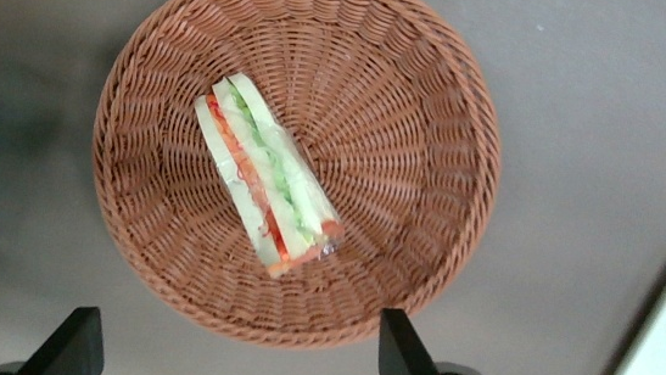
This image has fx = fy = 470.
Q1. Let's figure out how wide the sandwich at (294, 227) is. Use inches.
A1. 2.0 in.

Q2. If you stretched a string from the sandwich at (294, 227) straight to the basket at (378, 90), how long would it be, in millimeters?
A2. 140 mm.

